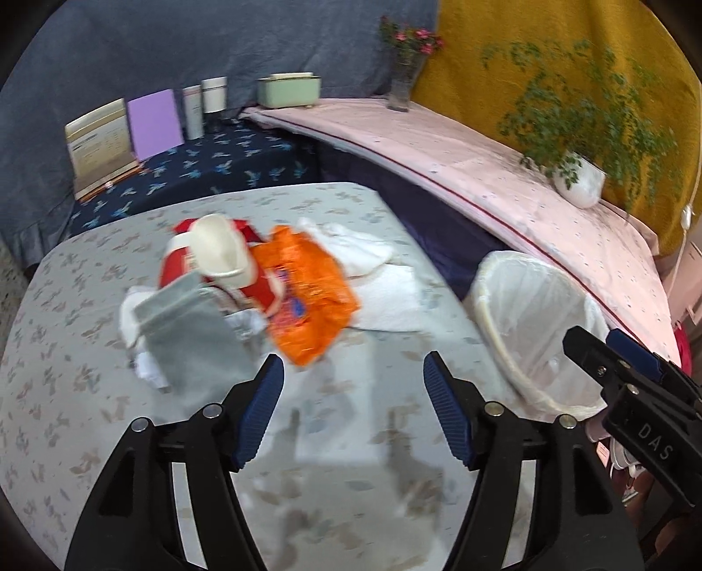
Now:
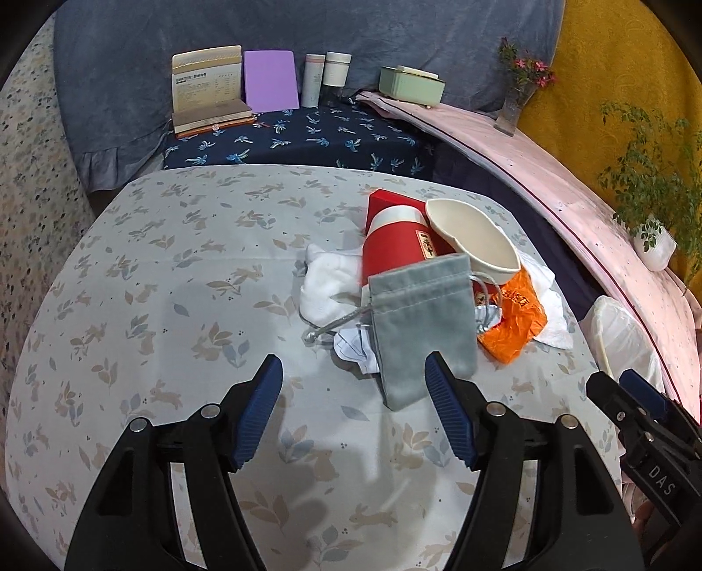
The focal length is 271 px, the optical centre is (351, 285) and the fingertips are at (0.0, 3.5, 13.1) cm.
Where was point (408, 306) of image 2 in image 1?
[160, 329]
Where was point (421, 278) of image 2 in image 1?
[161, 302]
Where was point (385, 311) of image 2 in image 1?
[146, 336]
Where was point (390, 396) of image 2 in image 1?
[182, 407]
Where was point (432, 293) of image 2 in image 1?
[174, 313]
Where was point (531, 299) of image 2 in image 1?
[330, 288]
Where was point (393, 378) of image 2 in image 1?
[178, 391]
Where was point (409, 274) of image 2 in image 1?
[150, 301]
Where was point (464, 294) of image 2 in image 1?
[204, 307]
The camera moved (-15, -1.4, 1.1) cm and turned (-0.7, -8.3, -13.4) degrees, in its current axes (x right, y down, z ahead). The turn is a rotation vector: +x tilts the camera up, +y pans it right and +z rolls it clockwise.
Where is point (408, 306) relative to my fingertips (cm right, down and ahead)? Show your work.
In image 1: (160, 329)
Lens distortion: too large to triangulate
Depth by eye ≈ 16.4 cm
Right of the camera = (x - centre x) × depth / focal length = (408 - 351) × 16.4 / 271 = 3.4 cm
Down from the camera = (y - centre y) × depth / focal length = (306 - 285) × 16.4 / 271 = 1.3 cm
From the fingertips = (right, down, depth) - fingertips = (3.4, 1.3, 16.4) - (0.0, 3.5, 13.1) = (3.4, -2.2, 3.3) cm
Between the fingers? no
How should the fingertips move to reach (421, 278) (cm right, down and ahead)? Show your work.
In image 1: (161, 302)
Lens distortion: too large to triangulate
Depth by eye ≈ 16.0 cm
Right of the camera = (x - centre x) × depth / focal length = (421 - 351) × 16.0 / 271 = 4.1 cm
Down from the camera = (y - centre y) × depth / focal length = (278 - 285) × 16.0 / 271 = -0.4 cm
From the fingertips = (right, down, depth) - fingertips = (4.1, -0.4, 16.0) - (0.0, 3.5, 13.1) = (4.1, -3.9, 2.9) cm
Between the fingers? no
